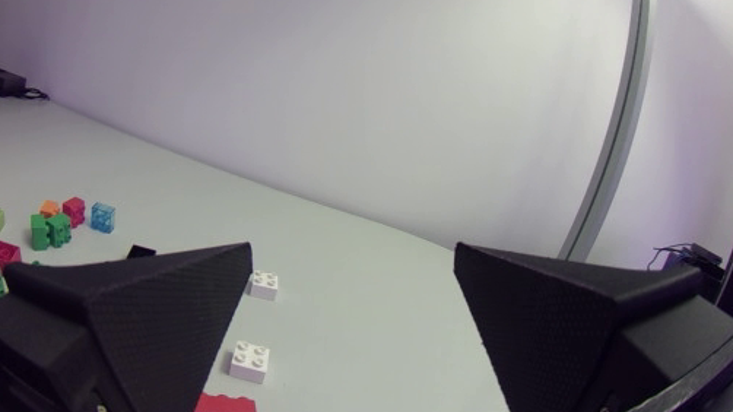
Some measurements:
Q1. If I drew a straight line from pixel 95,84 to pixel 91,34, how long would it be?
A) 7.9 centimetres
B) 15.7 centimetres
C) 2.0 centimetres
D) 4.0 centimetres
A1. B

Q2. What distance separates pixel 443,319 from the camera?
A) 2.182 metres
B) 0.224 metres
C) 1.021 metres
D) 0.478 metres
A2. D

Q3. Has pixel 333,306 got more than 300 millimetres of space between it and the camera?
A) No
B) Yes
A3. B

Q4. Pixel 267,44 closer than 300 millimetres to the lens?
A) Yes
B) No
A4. B

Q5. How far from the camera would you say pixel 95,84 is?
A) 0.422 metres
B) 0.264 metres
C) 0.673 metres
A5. C

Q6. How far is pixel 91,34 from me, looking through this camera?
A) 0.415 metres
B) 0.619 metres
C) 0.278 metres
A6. B

